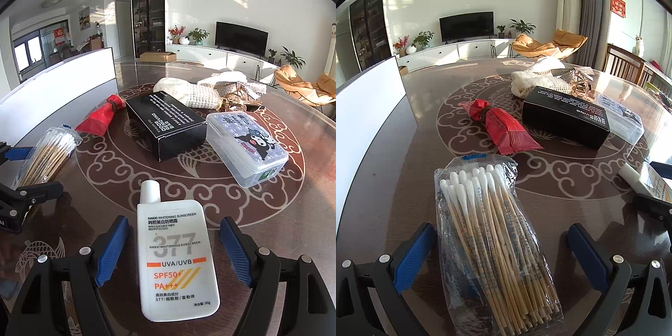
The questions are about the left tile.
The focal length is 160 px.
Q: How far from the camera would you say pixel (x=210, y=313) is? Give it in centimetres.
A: 6.0
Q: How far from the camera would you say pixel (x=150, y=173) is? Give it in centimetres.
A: 16.7
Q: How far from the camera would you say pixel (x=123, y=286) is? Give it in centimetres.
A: 9.4
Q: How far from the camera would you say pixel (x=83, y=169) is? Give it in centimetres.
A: 17.5
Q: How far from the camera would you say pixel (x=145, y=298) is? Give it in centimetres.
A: 6.8
